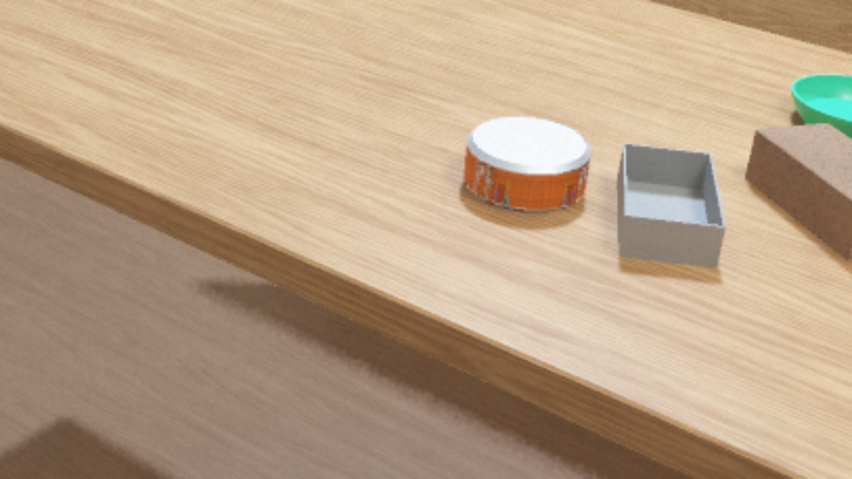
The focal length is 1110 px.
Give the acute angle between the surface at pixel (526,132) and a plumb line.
90 deg
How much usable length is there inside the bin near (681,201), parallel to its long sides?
4.1 inches
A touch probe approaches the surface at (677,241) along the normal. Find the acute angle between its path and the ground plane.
0 deg
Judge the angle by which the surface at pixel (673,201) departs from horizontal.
0 deg
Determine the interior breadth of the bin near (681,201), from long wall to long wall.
2.3 inches
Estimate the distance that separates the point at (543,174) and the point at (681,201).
4.3 inches
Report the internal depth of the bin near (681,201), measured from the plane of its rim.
1.1 inches
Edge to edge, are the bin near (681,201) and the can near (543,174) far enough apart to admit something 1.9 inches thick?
No
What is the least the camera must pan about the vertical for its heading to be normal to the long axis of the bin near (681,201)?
82 deg
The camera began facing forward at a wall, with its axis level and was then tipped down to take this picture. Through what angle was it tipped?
30 deg
